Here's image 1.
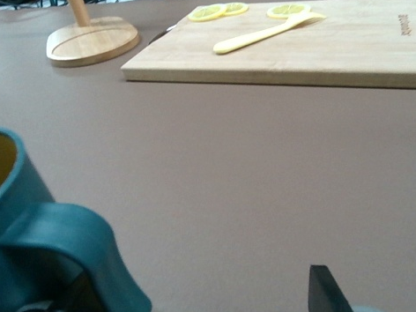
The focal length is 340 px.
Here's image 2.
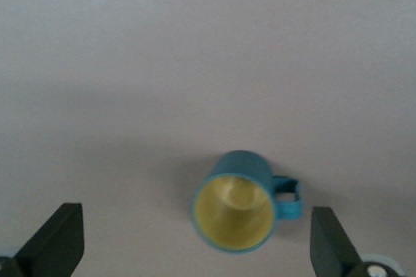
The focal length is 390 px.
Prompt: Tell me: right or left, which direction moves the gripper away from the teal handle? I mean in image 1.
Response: right

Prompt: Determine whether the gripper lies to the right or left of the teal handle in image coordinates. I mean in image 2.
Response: left

